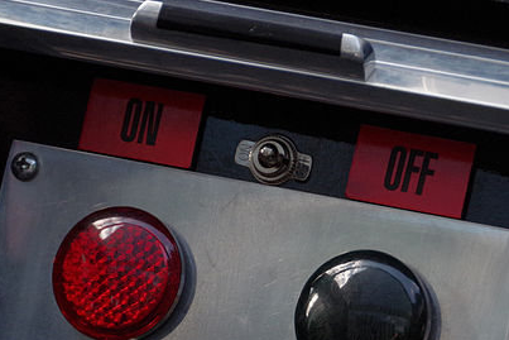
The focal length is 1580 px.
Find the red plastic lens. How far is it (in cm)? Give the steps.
Pixel: (118, 274)
Endpoints: (90, 335), (145, 212)
Size in pixels = √((145 - 90)² + (335 - 212)²) = 135 px
Real size ≈ 5.6 cm
Depth = focal length × real size / size in pixels = 1580 × 5.6 / 135 = 65.5 cm
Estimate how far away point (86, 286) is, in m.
0.655
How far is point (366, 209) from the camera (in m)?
0.649
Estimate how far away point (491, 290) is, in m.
0.634
